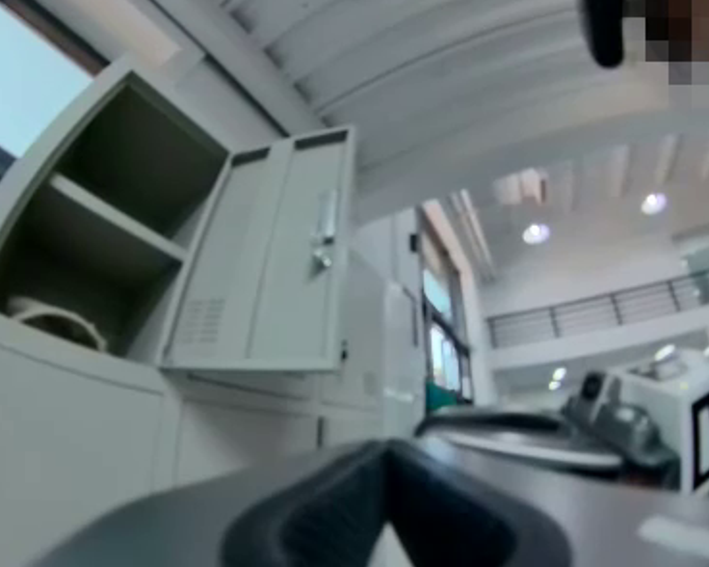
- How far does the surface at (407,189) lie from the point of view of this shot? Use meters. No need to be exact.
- Its depth is about 1.72 m.
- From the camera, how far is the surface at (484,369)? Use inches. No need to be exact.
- 202 in, roughly.
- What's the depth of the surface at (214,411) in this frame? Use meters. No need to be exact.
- Roughly 0.32 m.
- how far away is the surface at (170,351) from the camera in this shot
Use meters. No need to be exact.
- It's about 0.33 m away.
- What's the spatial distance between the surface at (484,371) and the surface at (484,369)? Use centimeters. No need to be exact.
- 4 cm
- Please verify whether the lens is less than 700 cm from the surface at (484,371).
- yes
